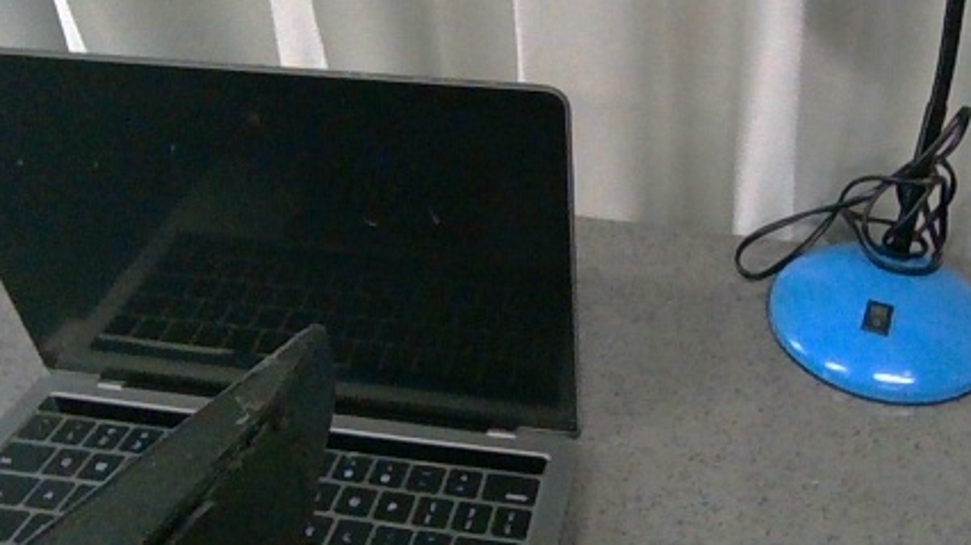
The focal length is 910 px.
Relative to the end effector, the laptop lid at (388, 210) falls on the left.
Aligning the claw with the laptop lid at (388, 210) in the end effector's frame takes 0.108 meters to the left and 0.155 meters down.
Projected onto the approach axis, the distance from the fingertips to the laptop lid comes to 0.257 meters.
